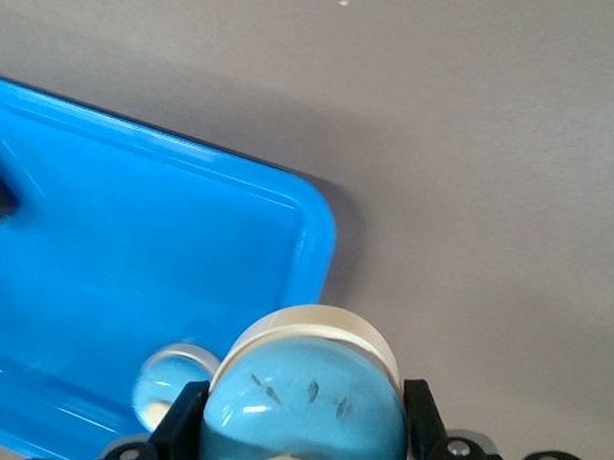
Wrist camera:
(1) So how far away from us is the blue bell @ [307, 428] in this picture, in mm? Tell me briefly.
Solution: Looking through the camera, the blue bell @ [307, 428] is about 114 millimetres away.
(2) How far does pixel [434, 437] lie from the point of view of this shot, in mm? Tell me briefly.
Solution: The depth of pixel [434, 437] is 118 millimetres.
(3) Okay, how far behind pixel [325, 56] does pixel [41, 50] sit, in mm? Tell me briefly.
Solution: In this image, pixel [41, 50] is behind pixel [325, 56] by roughly 46 millimetres.
(4) Could you tell me how far apart pixel [41, 50] and pixel [458, 129] really are, in mm? Tell me briefly.
Solution: The distance of pixel [41, 50] from pixel [458, 129] is about 284 millimetres.
(5) More than 200 millimetres between the camera and pixel [498, 365]?
Solution: yes
(6) Where along the depth axis is pixel [458, 129], counting from the camera, in mm? Tell me briefly.
Solution: From where the picture was taken, pixel [458, 129] is about 279 millimetres away.
